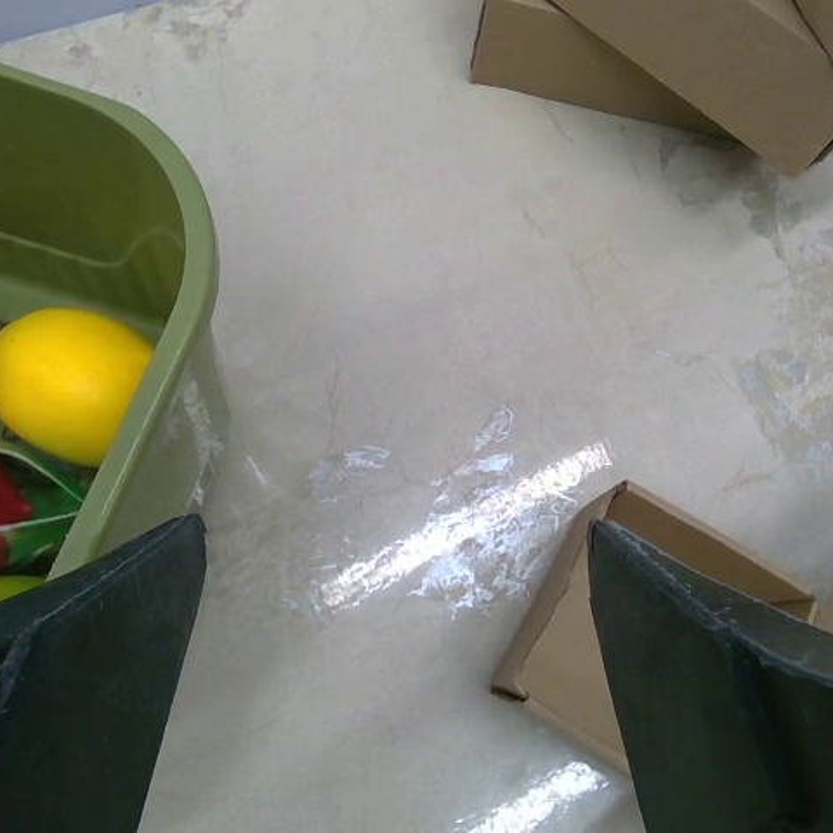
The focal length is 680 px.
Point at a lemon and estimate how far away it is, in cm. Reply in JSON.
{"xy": [63, 368], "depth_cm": 27.9}
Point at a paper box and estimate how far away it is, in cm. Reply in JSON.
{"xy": [745, 61], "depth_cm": 36.3}
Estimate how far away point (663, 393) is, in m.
0.404
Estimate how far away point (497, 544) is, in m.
0.362
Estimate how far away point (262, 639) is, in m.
0.332
